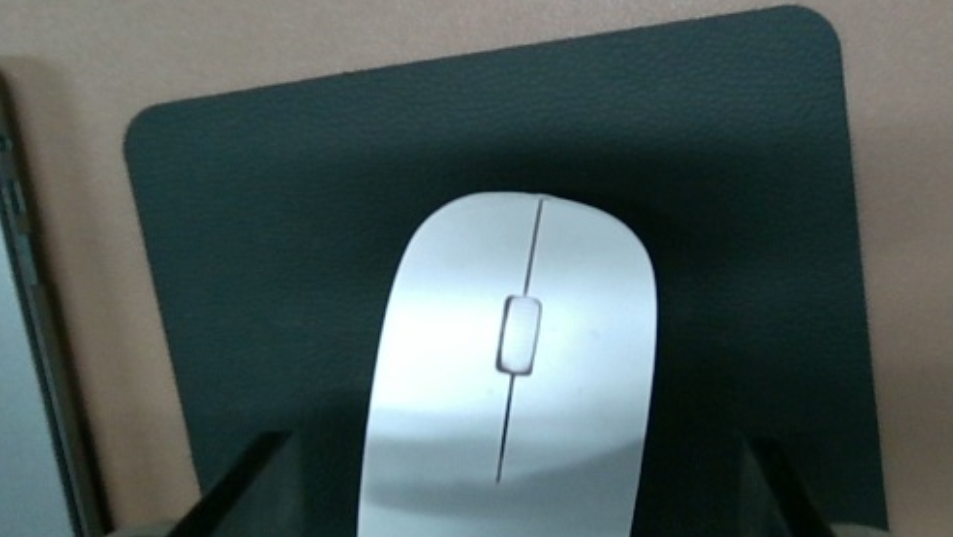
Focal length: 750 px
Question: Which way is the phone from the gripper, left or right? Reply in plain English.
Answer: That's left.

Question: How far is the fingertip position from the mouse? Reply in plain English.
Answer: Approximately 2.6 cm.

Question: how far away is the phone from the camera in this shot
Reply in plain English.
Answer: The camera is 17.3 cm from the phone.

